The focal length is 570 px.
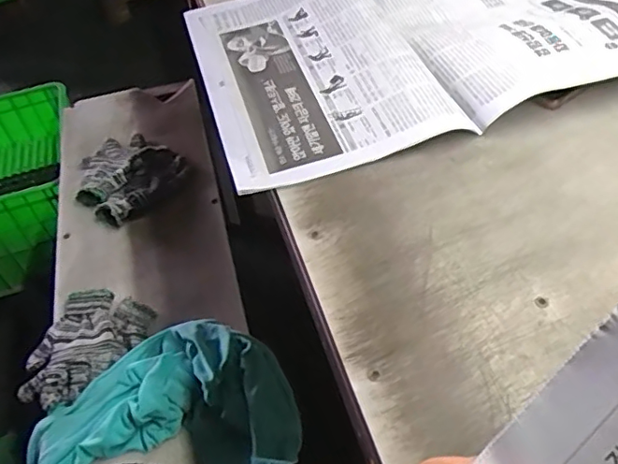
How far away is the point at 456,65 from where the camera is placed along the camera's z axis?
0.677 metres

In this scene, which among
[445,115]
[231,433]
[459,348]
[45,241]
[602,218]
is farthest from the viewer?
[45,241]

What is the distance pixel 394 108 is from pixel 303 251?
0.211m

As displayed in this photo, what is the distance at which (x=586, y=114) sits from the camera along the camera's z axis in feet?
2.050

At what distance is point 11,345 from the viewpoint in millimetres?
1676

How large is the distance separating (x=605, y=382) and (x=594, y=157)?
335mm

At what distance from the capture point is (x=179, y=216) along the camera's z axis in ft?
3.506

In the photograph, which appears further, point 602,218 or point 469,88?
point 469,88

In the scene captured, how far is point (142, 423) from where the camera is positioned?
77.4cm

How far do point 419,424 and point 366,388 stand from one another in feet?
0.155

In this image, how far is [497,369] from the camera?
0.432 metres

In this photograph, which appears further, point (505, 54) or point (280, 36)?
point (280, 36)

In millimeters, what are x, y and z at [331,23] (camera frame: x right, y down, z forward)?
(30, -277, 761)

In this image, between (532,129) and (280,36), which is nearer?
(532,129)

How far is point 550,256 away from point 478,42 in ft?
1.034

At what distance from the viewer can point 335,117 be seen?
25.76 inches

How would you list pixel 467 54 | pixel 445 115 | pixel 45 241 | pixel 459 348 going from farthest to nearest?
pixel 45 241
pixel 467 54
pixel 445 115
pixel 459 348

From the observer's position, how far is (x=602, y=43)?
647 mm

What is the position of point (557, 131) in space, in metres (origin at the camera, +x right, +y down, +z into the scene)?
(0.266, -0.107, 0.611)

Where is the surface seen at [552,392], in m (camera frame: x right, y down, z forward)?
(0.135, 0.089, 0.319)

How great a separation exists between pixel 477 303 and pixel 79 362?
1.995 ft

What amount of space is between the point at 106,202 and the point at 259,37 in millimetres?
459

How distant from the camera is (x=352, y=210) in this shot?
1.820 feet
